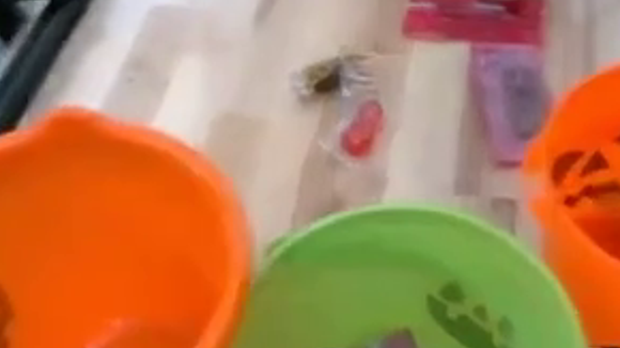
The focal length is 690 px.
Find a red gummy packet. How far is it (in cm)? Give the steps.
Position in the image: (454, 11)
Opposite edges: (407, 11), (544, 18)
Apparent size = √((544 - 407)² + (18 - 11)²) = 137 px
Real size ≈ 11.0 cm
Depth = focal length · real size / apparent size = 690 · 11.0 / 137 = 55.4 cm
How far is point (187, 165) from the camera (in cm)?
30.6
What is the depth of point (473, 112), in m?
0.500
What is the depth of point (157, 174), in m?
0.325
